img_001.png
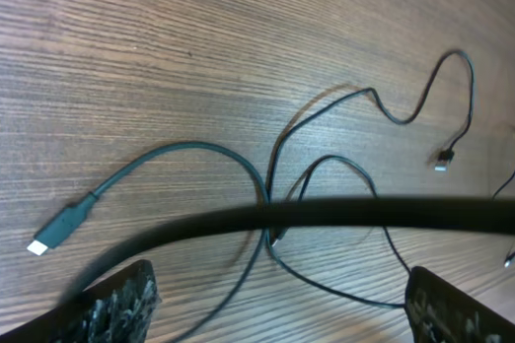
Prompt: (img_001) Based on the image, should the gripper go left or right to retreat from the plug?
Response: right

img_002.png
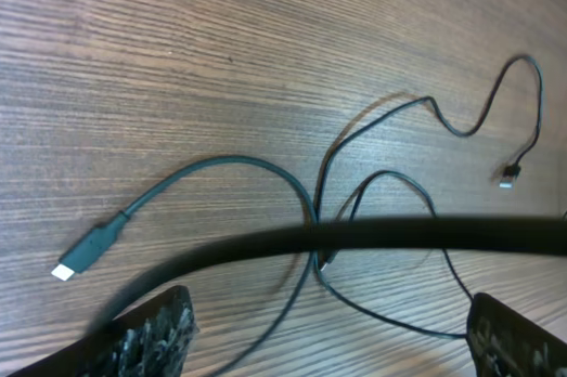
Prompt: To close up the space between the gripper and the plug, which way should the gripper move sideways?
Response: left

